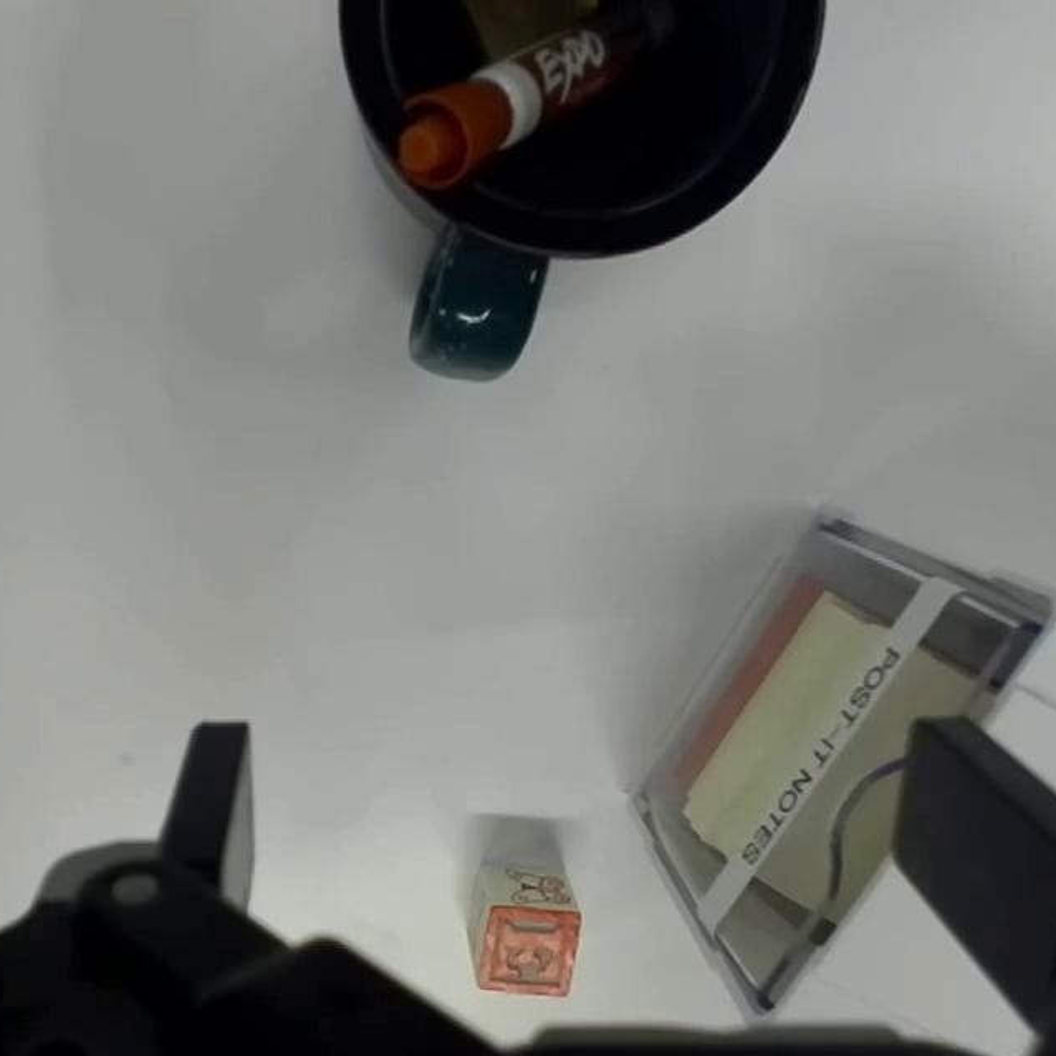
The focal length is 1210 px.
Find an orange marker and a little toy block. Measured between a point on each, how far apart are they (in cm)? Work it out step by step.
Orange marker: at (513, 108), depth ~ 26.6 cm
Little toy block: at (528, 949), depth ~ 38.5 cm
Difference across the image ~ 21.9 cm
Depth difference = 38.5 - 26.6 = 11.9 cm
Distance = sqrt(difference across the image**2 + depth difference**2) = sqrt(21.9**2 + 11.9**2) = 24.9 cm
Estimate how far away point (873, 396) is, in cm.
37.4
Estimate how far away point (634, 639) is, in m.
0.394
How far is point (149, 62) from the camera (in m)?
0.346
